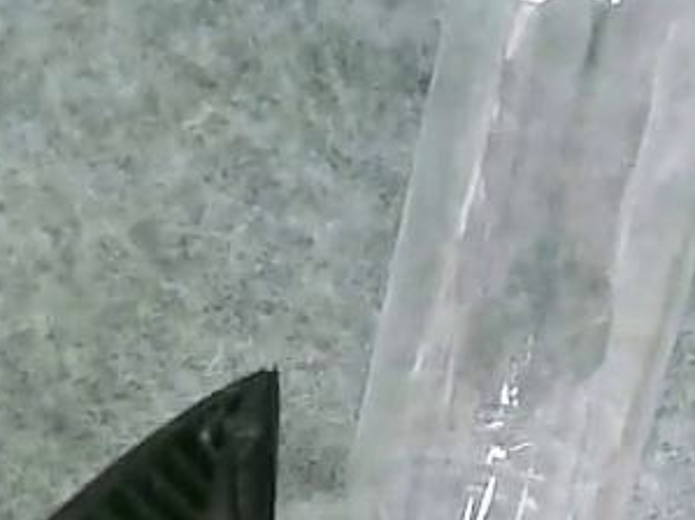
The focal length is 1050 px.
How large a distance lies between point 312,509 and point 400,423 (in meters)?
0.021

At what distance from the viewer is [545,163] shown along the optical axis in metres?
0.166

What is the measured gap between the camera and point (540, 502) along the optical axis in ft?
0.603

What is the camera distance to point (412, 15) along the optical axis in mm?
158

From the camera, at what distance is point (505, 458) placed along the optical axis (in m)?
0.180

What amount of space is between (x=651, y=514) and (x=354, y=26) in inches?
4.05

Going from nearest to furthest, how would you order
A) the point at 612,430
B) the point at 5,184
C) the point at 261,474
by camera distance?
the point at 261,474 < the point at 5,184 < the point at 612,430

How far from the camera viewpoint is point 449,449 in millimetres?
179

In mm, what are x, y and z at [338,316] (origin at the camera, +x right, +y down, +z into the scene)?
(-1, 9, 169)

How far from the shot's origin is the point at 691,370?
18.2 cm

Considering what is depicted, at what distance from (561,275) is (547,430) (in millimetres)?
28

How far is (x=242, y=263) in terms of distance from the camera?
0.540 ft

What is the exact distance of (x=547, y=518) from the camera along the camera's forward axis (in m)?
0.185

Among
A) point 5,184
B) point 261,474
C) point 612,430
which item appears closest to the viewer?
point 261,474

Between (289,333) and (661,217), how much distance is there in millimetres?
65

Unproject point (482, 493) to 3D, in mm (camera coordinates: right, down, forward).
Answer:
(23, 41, 182)

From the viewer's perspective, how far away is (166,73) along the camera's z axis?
0.508 feet

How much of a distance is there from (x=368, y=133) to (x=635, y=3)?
46mm

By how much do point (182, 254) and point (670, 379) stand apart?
87mm

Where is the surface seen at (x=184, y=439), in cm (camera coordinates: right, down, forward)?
(-1.8, 2.0, 11.6)

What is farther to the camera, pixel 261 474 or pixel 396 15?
pixel 396 15

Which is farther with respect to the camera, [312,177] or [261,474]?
[312,177]
